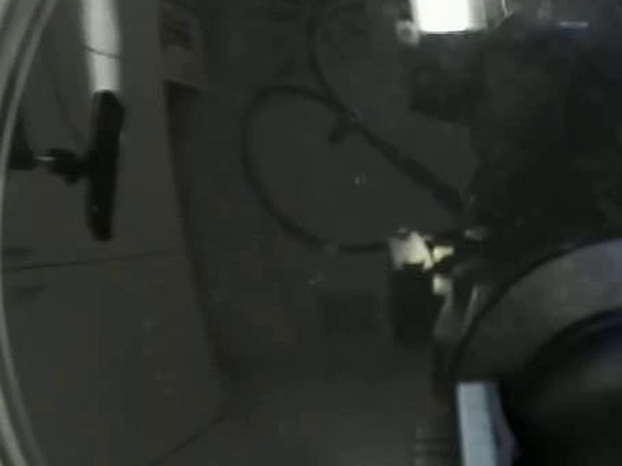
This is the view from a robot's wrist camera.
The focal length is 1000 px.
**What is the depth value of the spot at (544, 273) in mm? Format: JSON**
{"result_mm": 159}

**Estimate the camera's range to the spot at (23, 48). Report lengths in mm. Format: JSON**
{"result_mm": 197}

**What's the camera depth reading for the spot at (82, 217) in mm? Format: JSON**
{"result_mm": 204}

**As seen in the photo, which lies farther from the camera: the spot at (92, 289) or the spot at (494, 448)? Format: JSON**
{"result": "spot at (92, 289)"}

